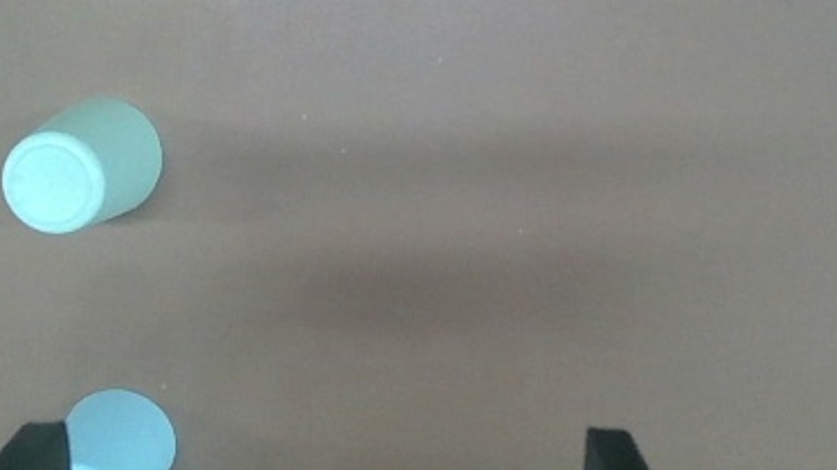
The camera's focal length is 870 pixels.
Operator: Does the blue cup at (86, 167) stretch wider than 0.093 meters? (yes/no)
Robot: no
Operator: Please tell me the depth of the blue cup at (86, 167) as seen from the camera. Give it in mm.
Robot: 465 millimeters or so.
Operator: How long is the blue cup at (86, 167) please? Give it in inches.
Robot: Roughly 4.0 inches at its longest.
